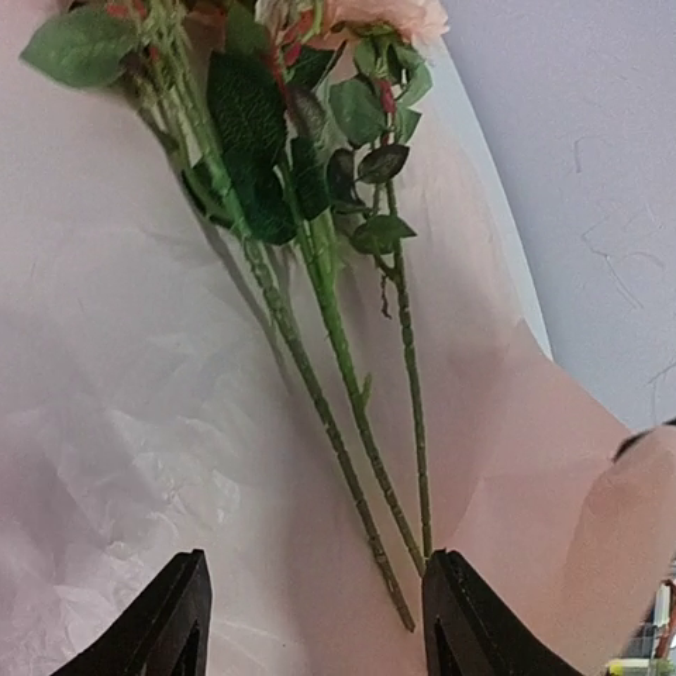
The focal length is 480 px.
(1) In this image, how far are the gripper's fingertips from the paper at x=54, y=423?
[A] 7.9 cm
[B] 4.1 cm
Solution: [A] 7.9 cm
